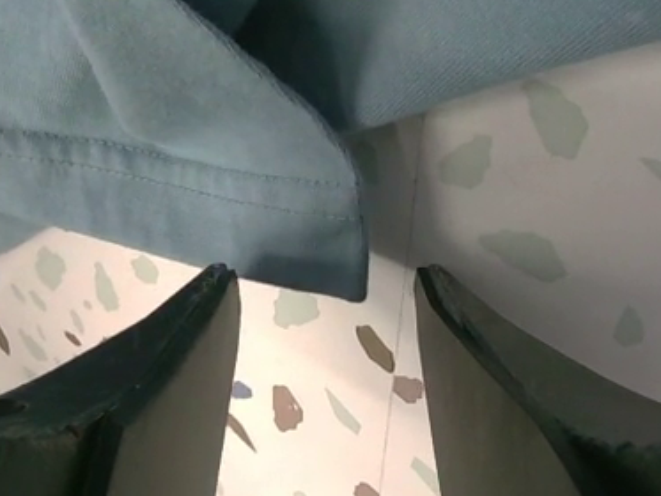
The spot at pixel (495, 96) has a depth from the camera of 12.1 cm.
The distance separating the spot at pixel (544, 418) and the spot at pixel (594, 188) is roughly 6.0 cm.
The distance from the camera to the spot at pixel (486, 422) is 9.0 cm.
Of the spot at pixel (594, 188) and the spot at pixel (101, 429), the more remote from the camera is the spot at pixel (594, 188).
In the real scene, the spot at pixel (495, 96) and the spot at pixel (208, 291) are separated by 6.2 cm, point to point.
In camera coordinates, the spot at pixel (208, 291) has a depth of 12.7 cm.
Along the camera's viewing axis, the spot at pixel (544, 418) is 7.1 cm out.
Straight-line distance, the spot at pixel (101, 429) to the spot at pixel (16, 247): 23.4 cm.
